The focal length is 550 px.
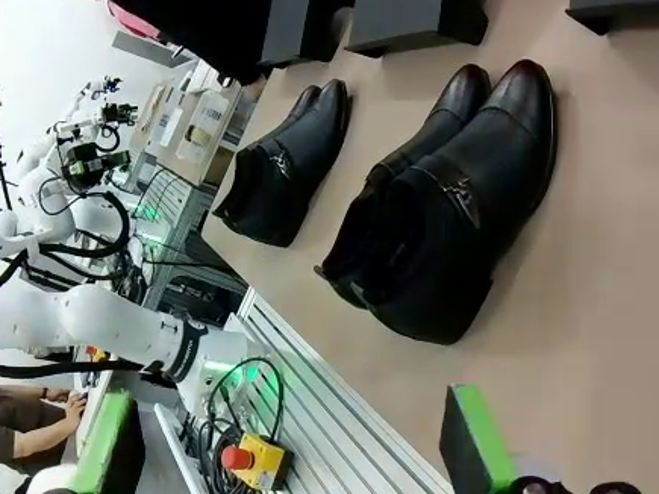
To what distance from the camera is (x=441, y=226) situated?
16.73 inches

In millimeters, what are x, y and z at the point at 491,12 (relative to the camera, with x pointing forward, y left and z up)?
(589, -195, 273)

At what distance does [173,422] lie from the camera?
47.52 inches

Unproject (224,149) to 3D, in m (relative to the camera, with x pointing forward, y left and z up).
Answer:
(2.028, 0.391, 0.371)

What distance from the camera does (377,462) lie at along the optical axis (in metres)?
0.686

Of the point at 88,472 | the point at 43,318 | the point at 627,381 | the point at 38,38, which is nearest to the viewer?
the point at 88,472

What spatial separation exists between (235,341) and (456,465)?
99.3 cm

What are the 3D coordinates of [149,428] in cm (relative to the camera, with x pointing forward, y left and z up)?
(125.4, 43.8, -44.9)

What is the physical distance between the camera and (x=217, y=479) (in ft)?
3.176

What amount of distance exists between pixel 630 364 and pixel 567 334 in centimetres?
6.1

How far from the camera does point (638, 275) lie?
13.53 inches

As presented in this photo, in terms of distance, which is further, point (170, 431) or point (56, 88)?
point (56, 88)

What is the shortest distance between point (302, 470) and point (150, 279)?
1450mm

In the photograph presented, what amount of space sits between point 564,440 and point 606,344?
72 mm

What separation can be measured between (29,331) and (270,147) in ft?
1.760

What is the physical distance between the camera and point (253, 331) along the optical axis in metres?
1.116

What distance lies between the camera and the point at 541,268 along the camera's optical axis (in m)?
0.421

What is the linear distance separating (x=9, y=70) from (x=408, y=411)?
412.7 cm

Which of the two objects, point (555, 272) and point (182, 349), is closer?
point (555, 272)

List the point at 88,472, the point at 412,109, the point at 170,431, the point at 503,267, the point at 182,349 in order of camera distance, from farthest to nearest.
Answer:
the point at 170,431, the point at 182,349, the point at 412,109, the point at 503,267, the point at 88,472

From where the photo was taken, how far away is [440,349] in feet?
1.597

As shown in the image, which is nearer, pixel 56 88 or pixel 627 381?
pixel 627 381

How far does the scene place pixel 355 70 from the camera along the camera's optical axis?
33.08 inches
